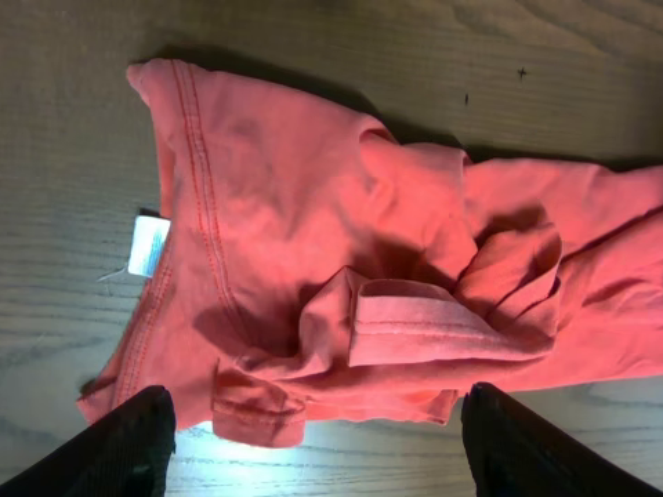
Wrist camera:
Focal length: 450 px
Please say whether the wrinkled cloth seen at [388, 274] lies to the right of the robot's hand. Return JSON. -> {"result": true}
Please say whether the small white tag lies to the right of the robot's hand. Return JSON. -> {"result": false}
